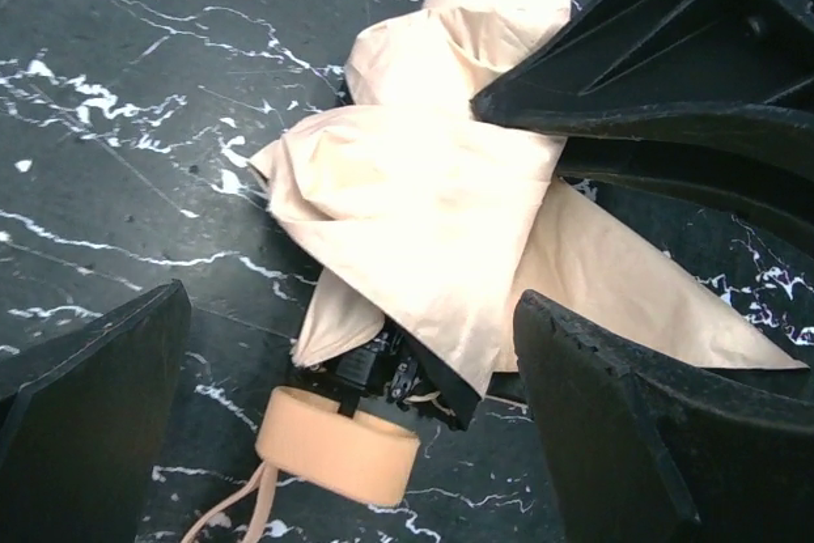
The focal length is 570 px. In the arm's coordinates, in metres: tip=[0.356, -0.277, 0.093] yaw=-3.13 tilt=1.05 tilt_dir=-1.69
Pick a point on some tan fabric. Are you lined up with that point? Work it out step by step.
Tan fabric: pixel (412, 199)
Where the gripper would land if lowered vertically: (318, 306)
Error right in the picture ≈ 0.022 m
Error up in the picture ≈ 0.030 m
Picture right, in the arm's axes = (cos(yaw), sin(yaw)) = (cos(-3.13), sin(-3.13)) = (-1.000, -0.012)
Picture up, in the arm's axes = (-sin(yaw), cos(yaw)) = (0.012, -1.000)
Move = error right × picture right + error up × picture up = 0.022 × (-1.000, -0.012) + 0.030 × (0.012, -1.000) = (-0.022, -0.030) m
Target = tip + move = (0.356, -0.277) + (-0.022, -0.030) = (0.334, -0.307) m
Length of the move = √((-0.022)² + (-0.030)²) = 0.037 m
Lined up (within 0.02 m)? 0.037 ≥ 0.02, so no
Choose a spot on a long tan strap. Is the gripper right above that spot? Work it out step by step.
Long tan strap: pixel (262, 480)
Where the gripper would land if lowered vertically: (318, 306)
Error right in the picture ≈ -0.016 m
Error up in the picture ≈ -0.062 m
Picture right, in the arm's axes = (cos(yaw), sin(yaw)) = (cos(-3.13), sin(-3.13)) = (-1.000, -0.012)
Picture up, in the arm's axes = (-sin(yaw), cos(yaw)) = (0.012, -1.000)
Move = error right × picture right + error up × picture up = -0.016 × (-1.000, -0.012) + (-0.062) × (0.012, -1.000) = (0.015, 0.062) m
Target = tip + move = (0.356, -0.277) + (0.015, 0.062) = (0.371, -0.215) m
Length of the move = √(0.015² + 0.062²) = 0.064 m
Lined up (within 0.02 m)? 0.064 ≥ 0.02, so no
